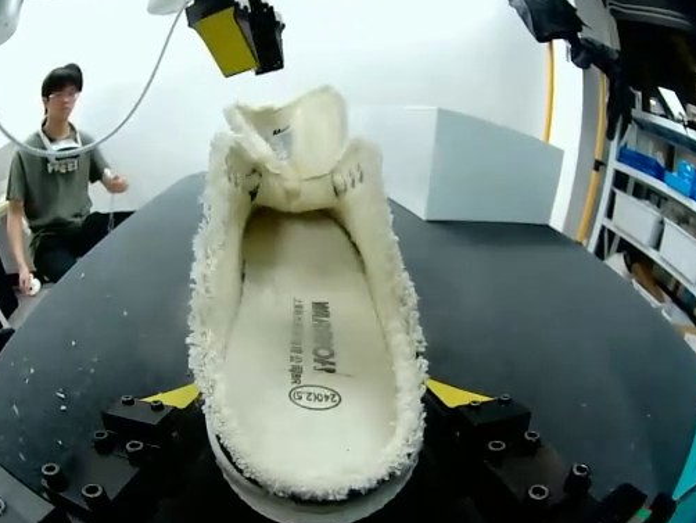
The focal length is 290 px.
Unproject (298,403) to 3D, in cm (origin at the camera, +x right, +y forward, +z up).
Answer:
(-1.5, 8.6, -4.6)

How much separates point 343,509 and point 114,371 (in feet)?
0.434

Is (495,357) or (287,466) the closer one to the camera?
(287,466)

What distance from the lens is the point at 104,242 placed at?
253 mm

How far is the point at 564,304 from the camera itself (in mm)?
209

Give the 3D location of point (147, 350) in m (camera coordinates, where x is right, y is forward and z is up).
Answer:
(-0.109, 0.128, -0.048)

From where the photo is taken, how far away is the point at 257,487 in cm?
5.8

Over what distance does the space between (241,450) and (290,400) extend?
0.027m

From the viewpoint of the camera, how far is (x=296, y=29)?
1046 millimetres

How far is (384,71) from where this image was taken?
4.008ft

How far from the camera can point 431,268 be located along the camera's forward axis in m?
0.244

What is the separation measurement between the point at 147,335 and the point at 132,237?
0.630ft

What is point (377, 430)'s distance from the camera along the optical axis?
0.253 ft

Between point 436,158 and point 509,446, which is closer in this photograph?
point 509,446

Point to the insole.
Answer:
[309,339]

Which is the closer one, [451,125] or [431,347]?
[431,347]

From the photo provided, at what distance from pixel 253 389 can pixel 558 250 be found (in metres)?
0.409

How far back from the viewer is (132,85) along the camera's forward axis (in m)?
0.961
